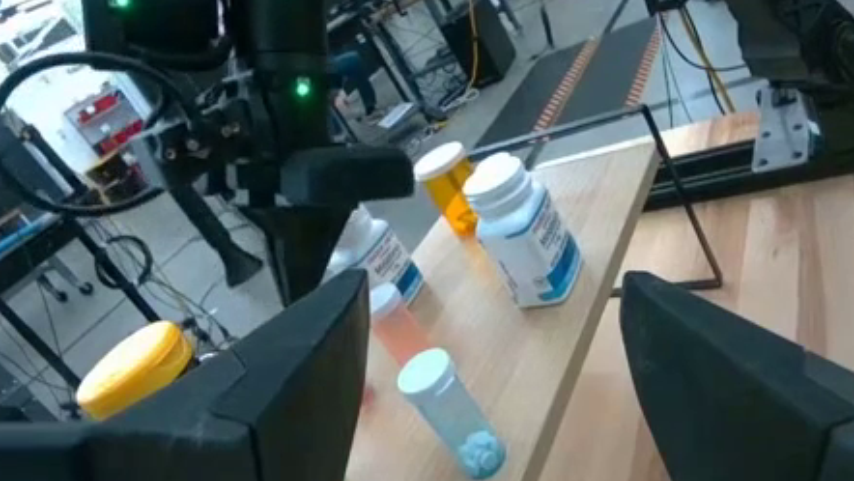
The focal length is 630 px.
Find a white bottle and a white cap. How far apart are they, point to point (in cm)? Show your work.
White bottle: at (526, 238), depth ≈ 35.2 cm
White cap: at (427, 373), depth ≈ 27.2 cm
Gap across the image ≈ 7.5 cm
Depth gap = 35.2 - 27.2 = 8.0 cm
Distance = sqrt(gap across the image^2 + depth gap^2) = sqrt(7.5^2 + 8.0^2) = 11.0 cm
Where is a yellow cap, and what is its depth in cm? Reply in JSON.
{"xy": [145, 362], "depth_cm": 24.9}
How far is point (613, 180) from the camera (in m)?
0.47
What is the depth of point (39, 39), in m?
4.43
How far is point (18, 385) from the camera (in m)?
2.63
